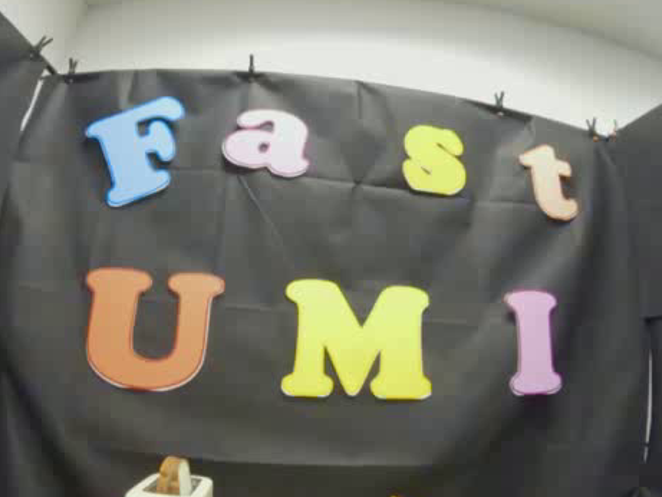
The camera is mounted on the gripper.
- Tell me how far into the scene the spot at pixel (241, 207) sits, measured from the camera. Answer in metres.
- around 1.113 metres
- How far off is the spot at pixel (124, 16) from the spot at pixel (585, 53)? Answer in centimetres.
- around 231.8 centimetres
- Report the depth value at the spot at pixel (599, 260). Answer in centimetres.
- around 121.1 centimetres
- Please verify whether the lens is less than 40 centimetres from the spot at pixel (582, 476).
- no
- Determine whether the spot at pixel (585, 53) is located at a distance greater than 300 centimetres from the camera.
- no
